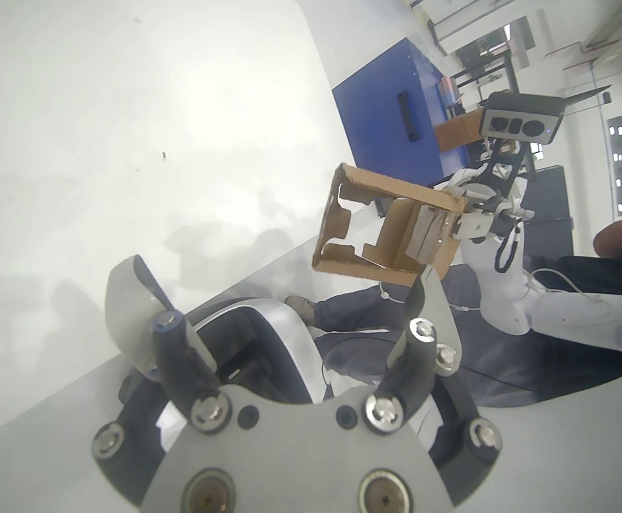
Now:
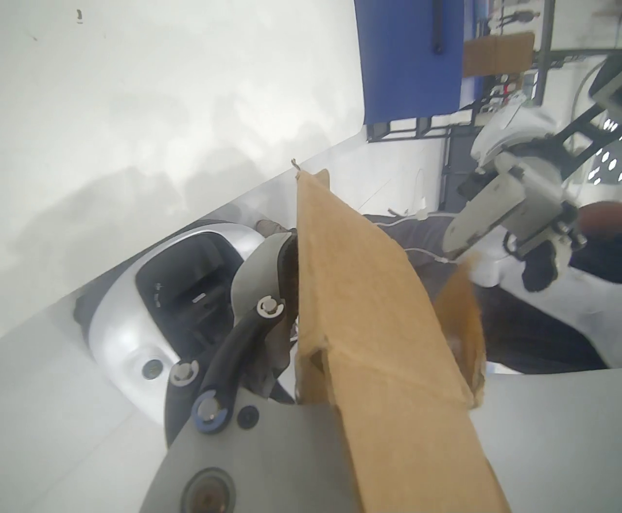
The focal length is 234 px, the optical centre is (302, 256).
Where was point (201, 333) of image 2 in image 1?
hidden
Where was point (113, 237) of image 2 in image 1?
[177, 297]
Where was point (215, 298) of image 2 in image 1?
[249, 373]
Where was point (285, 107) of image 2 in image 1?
[299, 197]
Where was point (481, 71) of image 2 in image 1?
[455, 144]
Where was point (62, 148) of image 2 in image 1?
[150, 236]
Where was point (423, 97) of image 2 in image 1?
[411, 173]
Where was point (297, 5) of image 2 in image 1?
[299, 131]
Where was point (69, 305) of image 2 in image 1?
[114, 388]
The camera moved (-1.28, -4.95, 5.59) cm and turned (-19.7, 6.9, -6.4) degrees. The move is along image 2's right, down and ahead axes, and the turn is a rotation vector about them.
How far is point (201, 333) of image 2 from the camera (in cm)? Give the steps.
In image 1: hidden, so can't triangulate
Estimated depth ≈ 72.6 cm
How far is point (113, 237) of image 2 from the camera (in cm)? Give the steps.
In image 1: (177, 297)
Lens distortion: too large to triangulate
Estimated depth ≈ 22.7 cm
